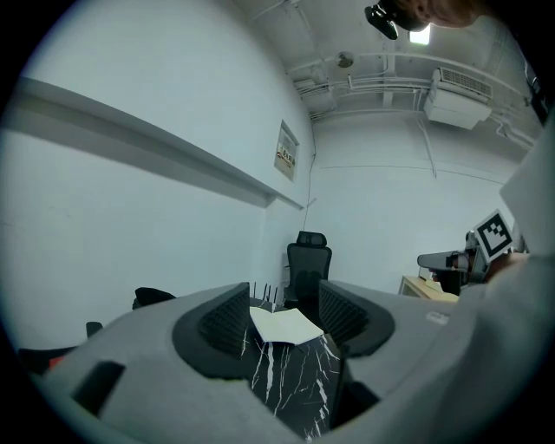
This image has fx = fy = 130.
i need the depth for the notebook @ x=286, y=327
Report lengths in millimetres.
463 millimetres
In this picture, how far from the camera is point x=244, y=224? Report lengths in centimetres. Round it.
105 centimetres
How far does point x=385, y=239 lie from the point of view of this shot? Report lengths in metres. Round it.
1.32 metres
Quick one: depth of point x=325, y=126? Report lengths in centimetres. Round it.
178 centimetres
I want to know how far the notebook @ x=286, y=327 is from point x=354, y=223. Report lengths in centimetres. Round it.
146 centimetres
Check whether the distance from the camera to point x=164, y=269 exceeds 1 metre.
no
